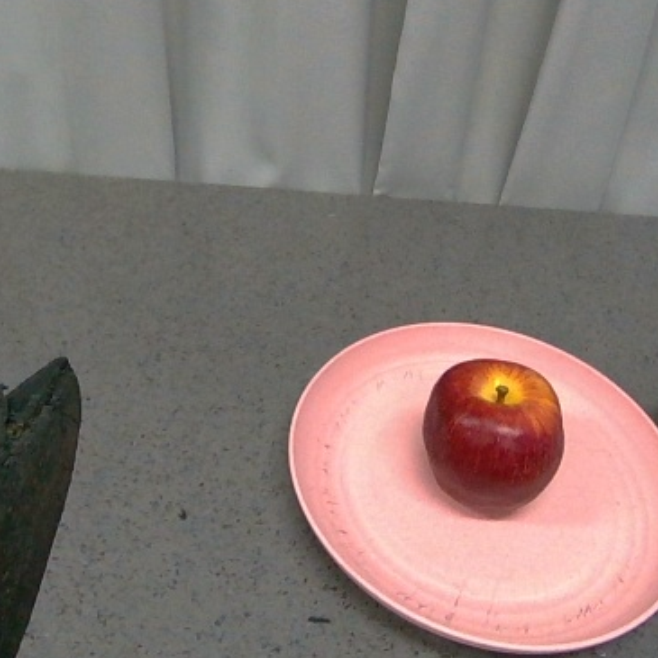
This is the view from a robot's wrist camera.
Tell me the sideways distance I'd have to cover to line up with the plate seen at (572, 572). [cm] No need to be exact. Right 13 cm
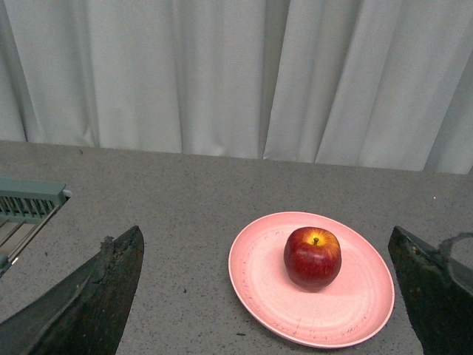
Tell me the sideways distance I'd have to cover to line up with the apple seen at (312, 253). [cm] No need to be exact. Right 9 cm
